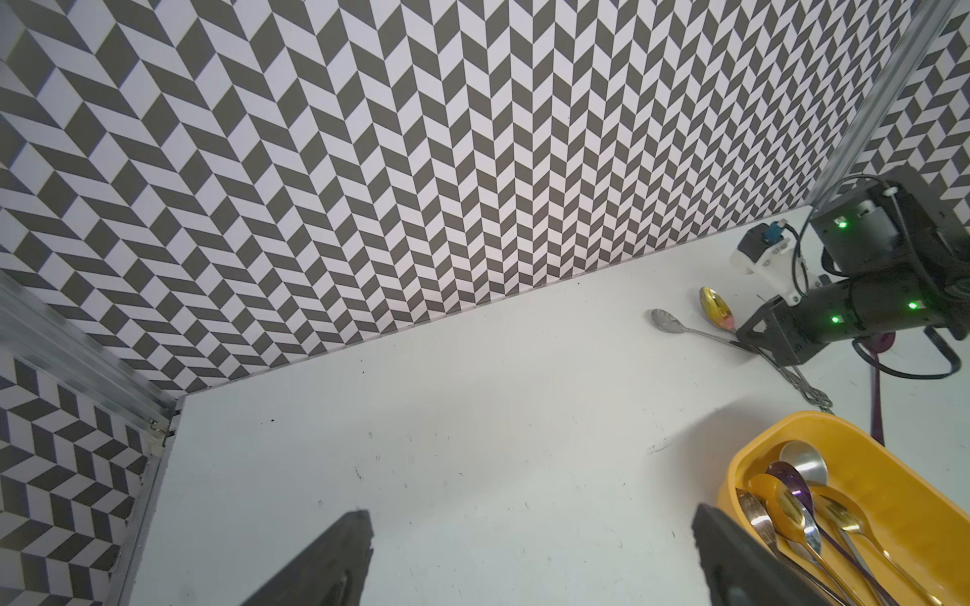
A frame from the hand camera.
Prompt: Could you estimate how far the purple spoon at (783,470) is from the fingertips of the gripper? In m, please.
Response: 0.368 metres

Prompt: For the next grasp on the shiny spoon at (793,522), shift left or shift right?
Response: Right

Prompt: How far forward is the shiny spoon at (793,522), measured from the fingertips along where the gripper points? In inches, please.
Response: 5.2 inches

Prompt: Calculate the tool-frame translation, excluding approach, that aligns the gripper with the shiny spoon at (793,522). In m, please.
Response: 0.258 metres to the right, then 0.203 metres down

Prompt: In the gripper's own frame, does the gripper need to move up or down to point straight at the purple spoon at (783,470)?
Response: Down

